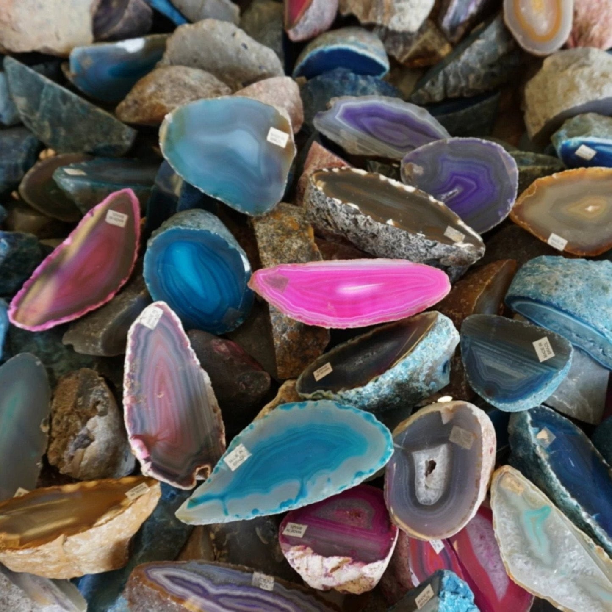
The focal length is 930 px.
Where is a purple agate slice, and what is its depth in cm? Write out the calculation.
Pixel: (466, 178)
Opposite edges: (408, 154), (515, 198)
Span in the image = √((515 - 408)² + (198 - 154)²) = 116 px
Actual span ≈ 6.5 cm
Distance from the camera = focal length × actual span / span in the image = 930 × 6.5 / 116 = 52.1 cm
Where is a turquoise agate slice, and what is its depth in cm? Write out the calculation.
Pixel: (290, 463)
Opposite edges: (176, 514), (382, 424)
Span in the image = √((382 - 176)² + (514 - 424)²) = 225 px
Actual span ≈ 10.5 cm
Distance from the camera = focal length × actual span / span in the image = 930 × 10.5 / 225 = 43.4 cm
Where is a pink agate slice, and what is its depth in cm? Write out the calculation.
Pixel: (351, 290)
Opposite edges: (254, 290), (448, 290)
Span in the image = 448 - 254 = 194 px
Actual span ≈ 9.7 cm
Distance from the camera = focal length × actual span / span in the image = 930 × 9.7 / 194 = 46.5 cm
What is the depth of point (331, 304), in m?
0.46
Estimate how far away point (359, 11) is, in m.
0.61
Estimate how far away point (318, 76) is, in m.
0.61
